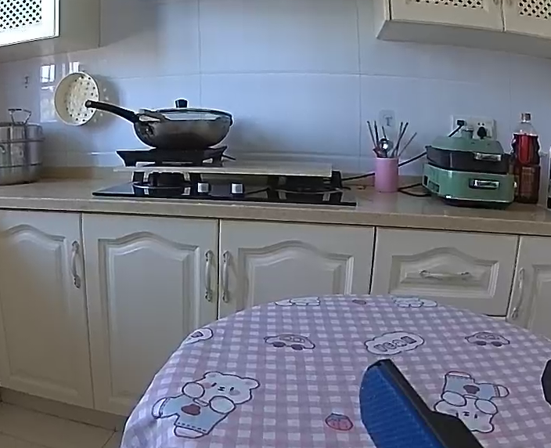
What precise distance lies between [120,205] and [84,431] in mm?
796

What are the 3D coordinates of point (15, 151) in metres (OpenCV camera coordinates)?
(-0.974, -0.283, 1.629)

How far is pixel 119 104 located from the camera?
1.807m

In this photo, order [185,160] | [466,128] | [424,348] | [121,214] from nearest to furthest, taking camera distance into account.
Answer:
1. [424,348]
2. [121,214]
3. [185,160]
4. [466,128]

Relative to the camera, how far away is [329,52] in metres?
1.687

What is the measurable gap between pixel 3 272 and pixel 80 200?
39.9 centimetres

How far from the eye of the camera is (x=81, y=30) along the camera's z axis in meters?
1.615

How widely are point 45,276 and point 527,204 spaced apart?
5.128ft

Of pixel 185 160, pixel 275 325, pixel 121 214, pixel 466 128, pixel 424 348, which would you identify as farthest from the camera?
pixel 466 128

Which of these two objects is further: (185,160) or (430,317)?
(185,160)

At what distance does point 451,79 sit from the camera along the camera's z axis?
1652 mm

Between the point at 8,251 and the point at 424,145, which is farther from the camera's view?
the point at 424,145

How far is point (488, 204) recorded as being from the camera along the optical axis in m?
1.315

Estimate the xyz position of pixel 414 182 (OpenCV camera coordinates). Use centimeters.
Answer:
(50.7, -14.8, 169.8)

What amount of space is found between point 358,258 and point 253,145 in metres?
0.723

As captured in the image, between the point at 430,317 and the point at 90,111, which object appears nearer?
the point at 430,317

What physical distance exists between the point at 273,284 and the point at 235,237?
0.526 feet

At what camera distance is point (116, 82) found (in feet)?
5.885

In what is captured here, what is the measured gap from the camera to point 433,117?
1.682m

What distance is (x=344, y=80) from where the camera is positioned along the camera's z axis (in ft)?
5.577

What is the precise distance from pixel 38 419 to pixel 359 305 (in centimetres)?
127.3

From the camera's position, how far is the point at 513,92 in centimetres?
163.0

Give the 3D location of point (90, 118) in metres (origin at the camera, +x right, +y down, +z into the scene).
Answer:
(-0.728, -0.428, 1.803)
